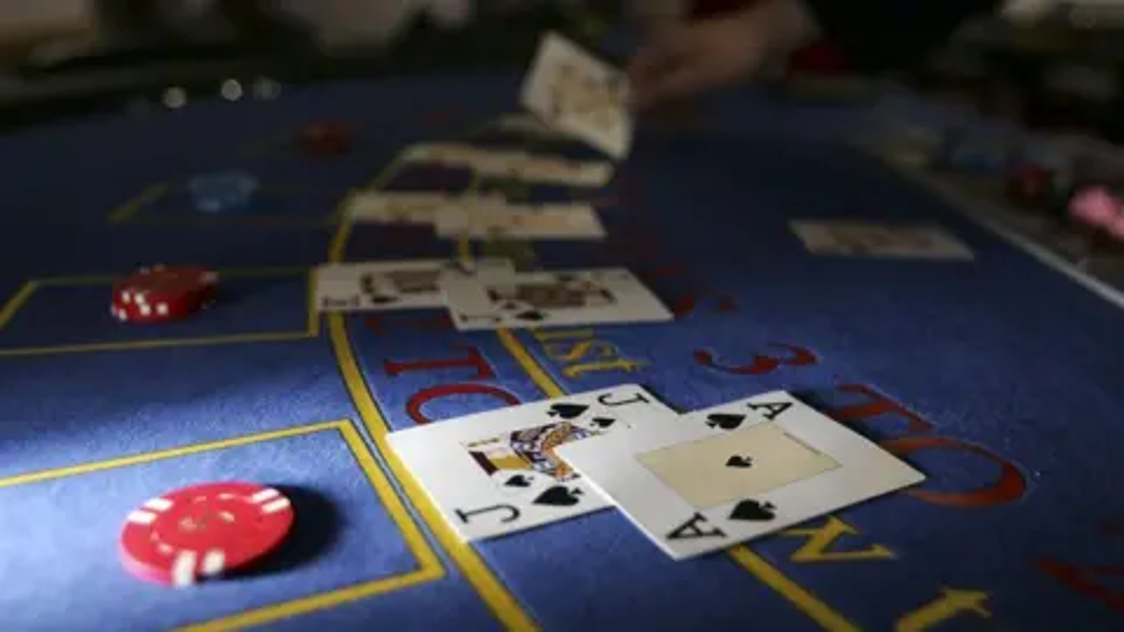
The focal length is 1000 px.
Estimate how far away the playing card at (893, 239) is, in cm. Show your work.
Endpoints: (796, 236), (963, 242)
Actual size: about 8.4 cm
Size in the image = sqrt((963 - 796)^2 + (242 - 236)^2) = 167 px
Depth = focal length * actual size / size in the image = 1000 * 8.4 / 167 = 50.3 cm
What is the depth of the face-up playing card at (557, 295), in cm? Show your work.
Endpoints: (445, 302), (653, 293)
Actual size: about 8.6 cm
Size in the image = sqrt((653 - 445)^2 + (302 - 293)^2) = 208 px
Depth = focal length * actual size / size in the image = 1000 * 8.6 / 208 = 41.3 cm
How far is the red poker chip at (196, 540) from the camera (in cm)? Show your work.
Endpoints: (121, 560), (289, 498)
Actual size: about 4.4 cm
Size in the image = sqrt((289 - 121)^2 + (560 - 498)^2) = 179 px
Depth = focal length * actual size / size in the image = 1000 * 4.4 / 179 = 24.6 cm
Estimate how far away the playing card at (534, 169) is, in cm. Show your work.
Endpoints: (471, 163), (612, 176)
Actual size: about 8.7 cm
Size in the image = sqrt((612 - 471)^2 + (176 - 163)^2) = 142 px
Depth = focal length * actual size / size in the image = 1000 * 8.7 / 142 = 61.3 cm
